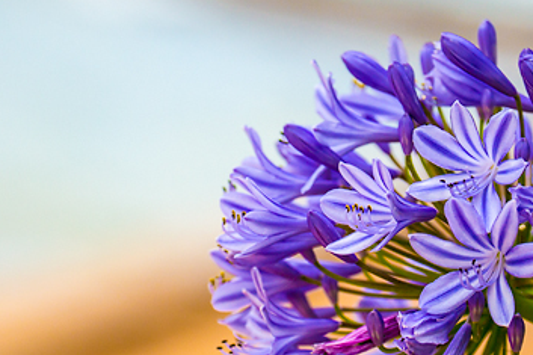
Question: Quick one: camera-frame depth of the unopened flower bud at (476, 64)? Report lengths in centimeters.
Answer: That's 28.4 cm.

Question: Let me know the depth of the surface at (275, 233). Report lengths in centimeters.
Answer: The camera is 27.9 cm from the surface at (275, 233).

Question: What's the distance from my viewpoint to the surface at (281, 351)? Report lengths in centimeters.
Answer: Approximately 28.0 cm.

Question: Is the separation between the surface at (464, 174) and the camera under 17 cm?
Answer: no

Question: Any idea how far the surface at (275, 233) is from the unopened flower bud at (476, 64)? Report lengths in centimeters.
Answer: 7.6 cm or so.

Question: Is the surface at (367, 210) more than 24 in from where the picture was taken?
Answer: no

